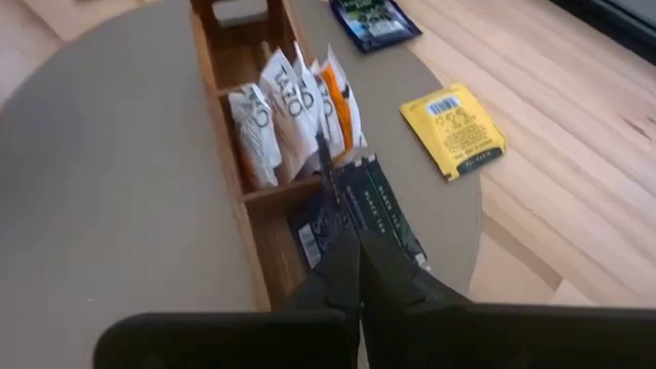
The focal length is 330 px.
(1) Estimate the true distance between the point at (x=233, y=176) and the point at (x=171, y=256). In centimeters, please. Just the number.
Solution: 8.0
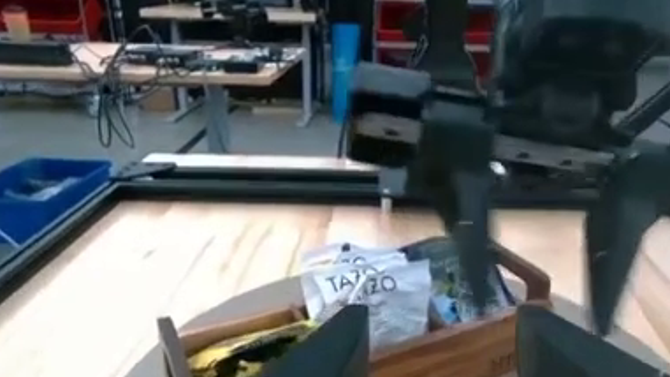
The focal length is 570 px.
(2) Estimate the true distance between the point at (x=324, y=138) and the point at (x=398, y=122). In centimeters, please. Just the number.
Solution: 343.1
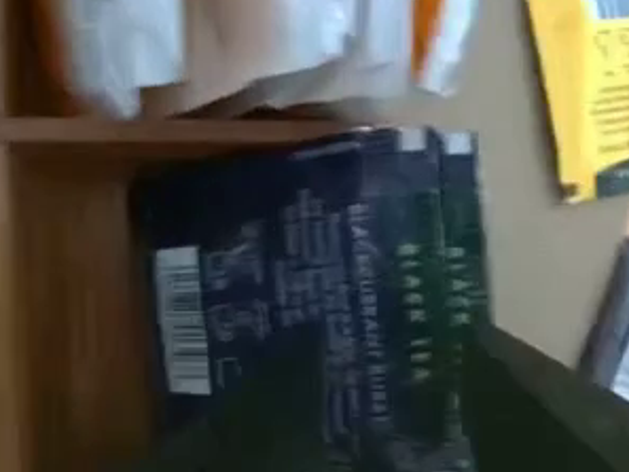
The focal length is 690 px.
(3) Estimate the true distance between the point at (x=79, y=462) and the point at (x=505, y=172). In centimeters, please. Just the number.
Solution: 13.8
